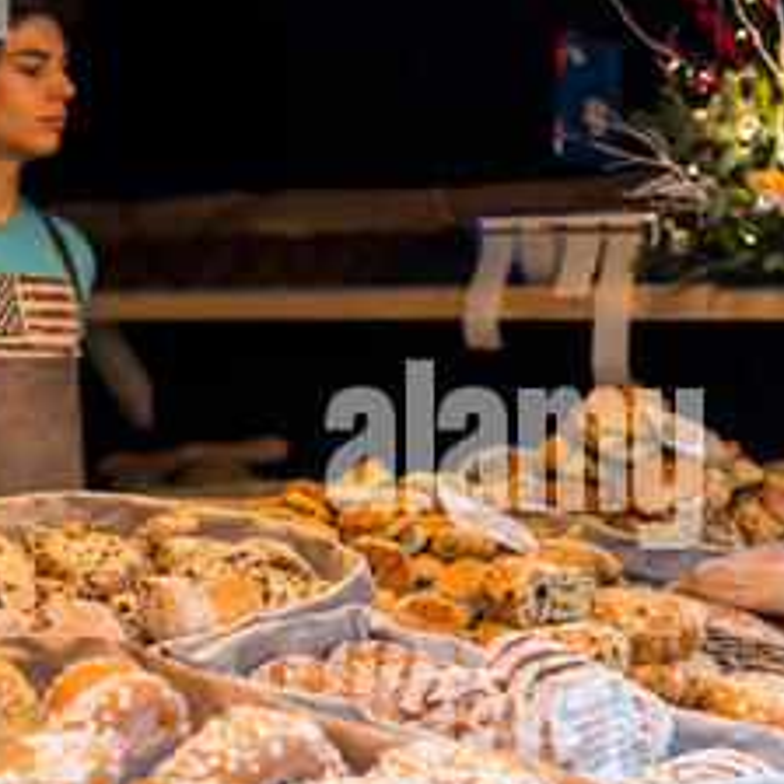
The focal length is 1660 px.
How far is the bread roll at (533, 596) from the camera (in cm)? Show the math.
Endpoints: (482, 593), (597, 586)
True span ≈ 16.3 cm
Span in pixels = √((597 − 482)² + (593 − 586)²) = 115 px
Depth = focal length × true span ÷ span in pixels = 1660 × 16.3 ÷ 115 = 235.3 cm
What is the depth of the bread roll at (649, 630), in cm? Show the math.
Endpoints: (591, 617), (706, 617)
True span ≈ 16.1 cm
Span in pixels = 706 − 591 = 115 px
Depth = focal length × true span ÷ span in pixels = 1660 × 16.1 ÷ 115 = 232.4 cm
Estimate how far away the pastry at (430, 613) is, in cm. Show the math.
Endpoints: (379, 603), (470, 626)
True span ≈ 13.3 cm
Span in pixels = √((470 − 379)² + (626 − 603)²) = 94 px
Depth = focal length × true span ÷ span in pixels = 1660 × 13.3 ÷ 94 = 234.9 cm
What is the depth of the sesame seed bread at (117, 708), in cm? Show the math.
Endpoints: (55, 677), (174, 748)
True span ≈ 12.6 cm
Span in pixels = √((174 − 55)² + (748 − 677)²) = 139 px
Depth = focal length × true span ÷ span in pixels = 1660 × 12.6 ÷ 139 = 150.5 cm
